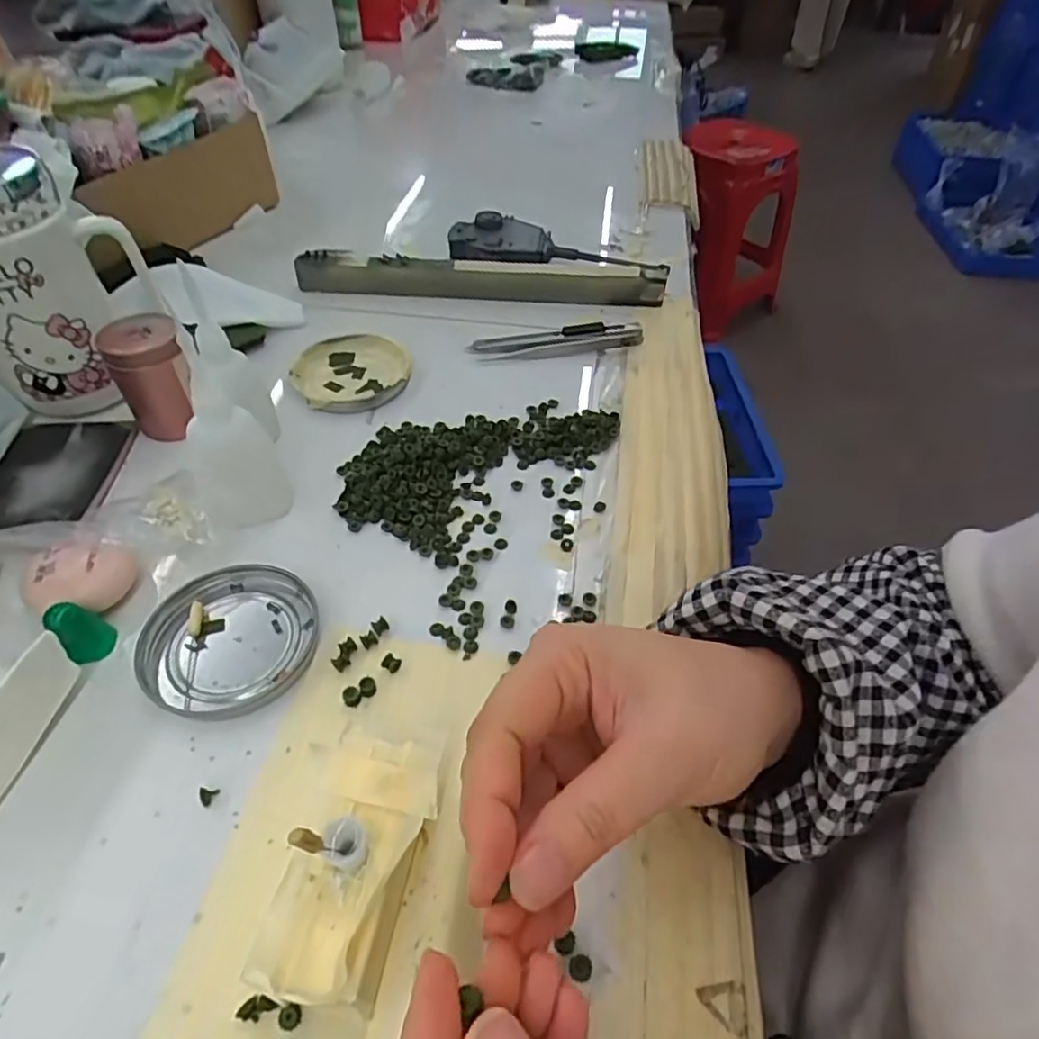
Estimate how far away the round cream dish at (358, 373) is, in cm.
44.4
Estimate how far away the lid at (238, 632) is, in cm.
30.1
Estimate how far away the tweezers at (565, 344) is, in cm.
47.8
